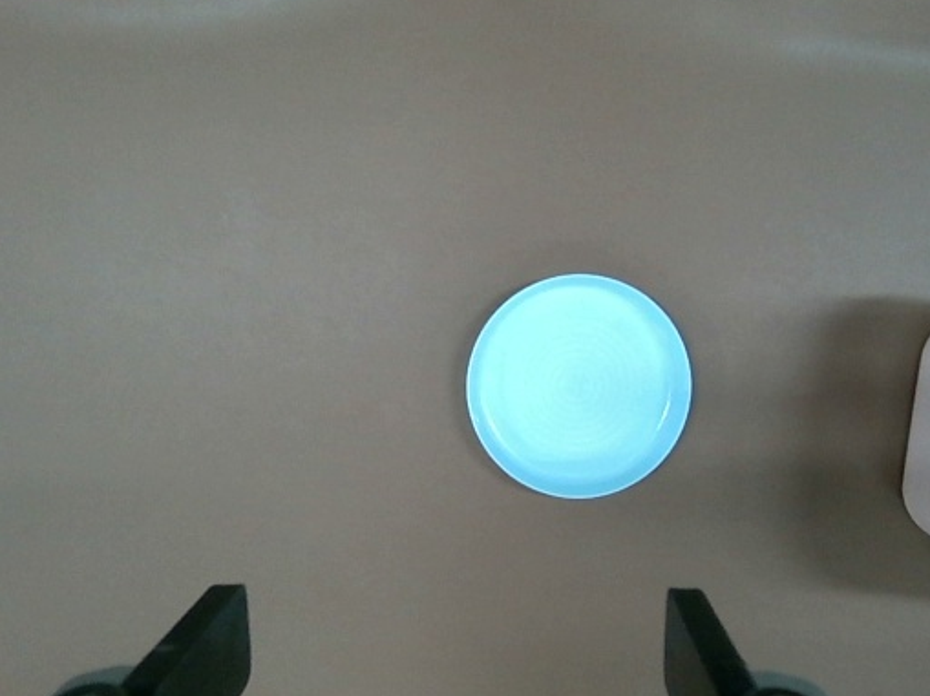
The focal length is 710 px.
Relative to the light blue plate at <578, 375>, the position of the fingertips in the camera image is lower.
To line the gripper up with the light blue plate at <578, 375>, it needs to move 7.5 centimetres right.
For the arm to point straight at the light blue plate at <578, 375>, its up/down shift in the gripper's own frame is 1.1 centimetres up.
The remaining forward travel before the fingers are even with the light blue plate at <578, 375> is 43.9 centimetres.
